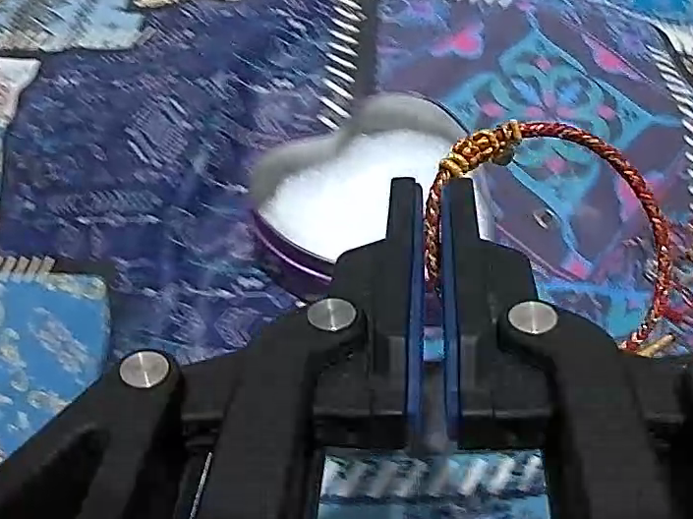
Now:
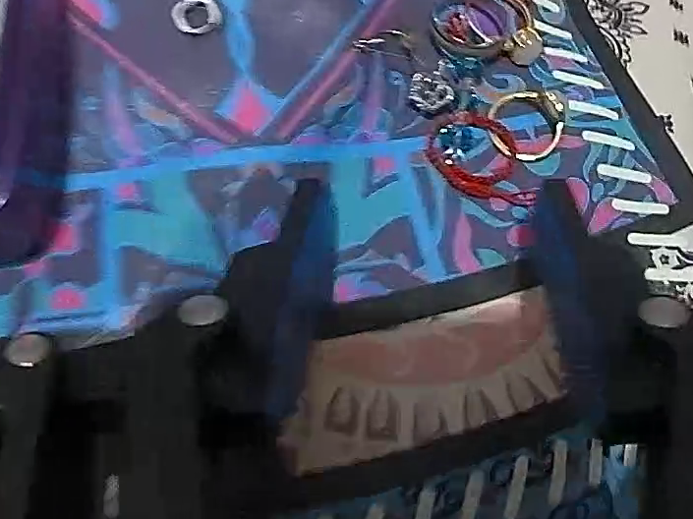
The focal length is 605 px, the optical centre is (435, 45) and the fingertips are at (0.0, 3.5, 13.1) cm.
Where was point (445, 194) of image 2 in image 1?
[660, 318]
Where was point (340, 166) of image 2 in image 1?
[614, 299]
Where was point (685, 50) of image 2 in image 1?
out of view
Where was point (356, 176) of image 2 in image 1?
[621, 305]
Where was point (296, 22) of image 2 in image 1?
[594, 229]
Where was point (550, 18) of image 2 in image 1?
out of view
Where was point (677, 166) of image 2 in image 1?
out of view
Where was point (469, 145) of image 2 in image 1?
[672, 297]
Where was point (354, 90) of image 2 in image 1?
[621, 265]
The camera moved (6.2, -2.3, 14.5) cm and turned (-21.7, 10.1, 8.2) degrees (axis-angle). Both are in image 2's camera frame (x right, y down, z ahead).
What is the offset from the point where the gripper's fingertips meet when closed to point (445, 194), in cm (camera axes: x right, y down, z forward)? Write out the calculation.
In image 1: (660, 318)
Lens distortion: too large to triangulate
Depth ≈ 13.5 cm
Right of the camera = (x - centre x) * depth / focal length = (445 - 435) * 13.5 / 605 = 0.2 cm
Down from the camera = (y - centre y) * depth / focal length = (194 - 45) * 13.5 / 605 = 3.3 cm
From the fingertips = (right, down, depth) - fingertips = (0.2, 3.3, 13.5) - (0.0, 3.5, 13.1) = (0.2, -0.2, 0.4) cm
Is that point where the fingertips would close? yes
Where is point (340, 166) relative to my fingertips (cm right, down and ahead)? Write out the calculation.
In image 1: (614, 299)
Lens distortion: too large to triangulate
Depth ≈ 13.0 cm
Right of the camera = (x - centre x) * depth / focal length = (340 - 435) * 13.0 / 605 = -2.0 cm
Down from the camera = (y - centre y) * depth / focal length = (166 - 45) * 13.0 / 605 = 2.6 cm
From the fingertips = (right, down, depth) - fingertips = (-2.0, 2.6, 13.0) - (0.0, 3.5, 13.1) = (-2.0, -0.9, -0.1) cm
Is that point where the fingertips would close? maybe
